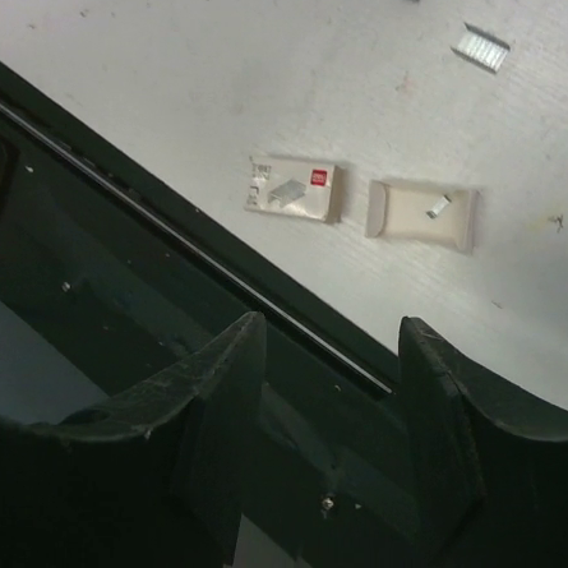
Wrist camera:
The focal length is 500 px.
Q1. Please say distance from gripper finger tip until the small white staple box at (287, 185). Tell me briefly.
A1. I estimate 13.6 centimetres.

